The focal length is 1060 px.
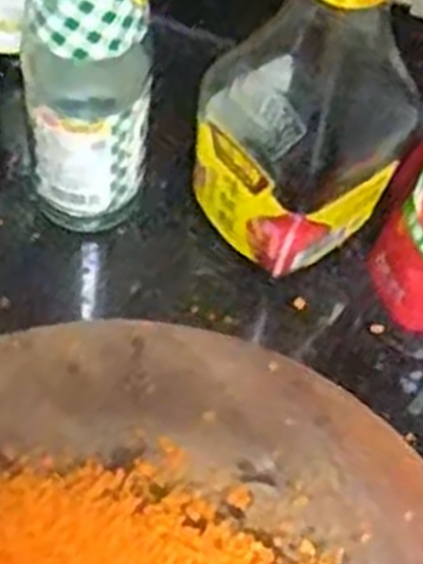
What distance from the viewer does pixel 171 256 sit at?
58.1 cm

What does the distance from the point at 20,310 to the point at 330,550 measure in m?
0.207

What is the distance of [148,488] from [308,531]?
7.3cm

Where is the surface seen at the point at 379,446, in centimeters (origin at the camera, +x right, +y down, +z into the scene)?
(7.7, 7.6, 49.1)

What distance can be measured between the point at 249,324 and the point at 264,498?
0.121 metres

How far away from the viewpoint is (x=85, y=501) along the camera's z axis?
46.0 centimetres

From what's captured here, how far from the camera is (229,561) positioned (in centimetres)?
45.6

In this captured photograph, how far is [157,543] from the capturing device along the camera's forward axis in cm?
45.5

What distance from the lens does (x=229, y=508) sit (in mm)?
470

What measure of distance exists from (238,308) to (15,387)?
0.138m

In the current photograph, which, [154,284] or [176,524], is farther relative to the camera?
[154,284]

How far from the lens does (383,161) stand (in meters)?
0.509

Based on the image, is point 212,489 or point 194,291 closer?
point 212,489

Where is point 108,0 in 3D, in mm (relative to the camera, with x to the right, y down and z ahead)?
(-43, -116, 438)

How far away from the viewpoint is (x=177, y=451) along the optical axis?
18.94 inches

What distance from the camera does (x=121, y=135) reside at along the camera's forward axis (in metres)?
0.512

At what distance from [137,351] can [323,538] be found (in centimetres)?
12.2

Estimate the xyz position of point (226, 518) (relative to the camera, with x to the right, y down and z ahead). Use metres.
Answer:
(0.007, 0.105, 0.467)

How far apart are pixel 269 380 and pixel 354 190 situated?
100mm

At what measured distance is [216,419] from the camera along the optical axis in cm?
48.9

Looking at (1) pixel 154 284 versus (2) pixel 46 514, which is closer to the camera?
(2) pixel 46 514
